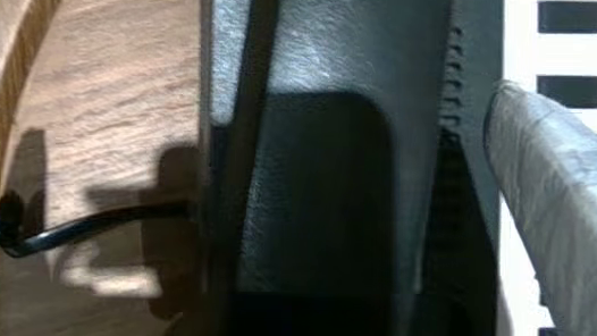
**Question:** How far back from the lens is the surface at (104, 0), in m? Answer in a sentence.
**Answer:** Along the camera's viewing axis, the surface at (104, 0) is 0.204 m out.

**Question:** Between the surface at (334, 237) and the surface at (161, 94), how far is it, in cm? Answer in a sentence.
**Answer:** The vector from the surface at (161, 94) to the surface at (334, 237) has a length of 10.1 cm.

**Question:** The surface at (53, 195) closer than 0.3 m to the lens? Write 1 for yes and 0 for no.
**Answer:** 1

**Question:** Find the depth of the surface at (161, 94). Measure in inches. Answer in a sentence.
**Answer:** The surface at (161, 94) appears at a camera distance of 8.1 in.

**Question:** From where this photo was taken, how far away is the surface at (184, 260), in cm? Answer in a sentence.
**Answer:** The z-distance from the camera to the surface at (184, 260) is 20.6 cm.

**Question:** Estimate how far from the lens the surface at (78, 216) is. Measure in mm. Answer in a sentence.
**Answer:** The z-distance from the camera to the surface at (78, 216) is 201 mm.

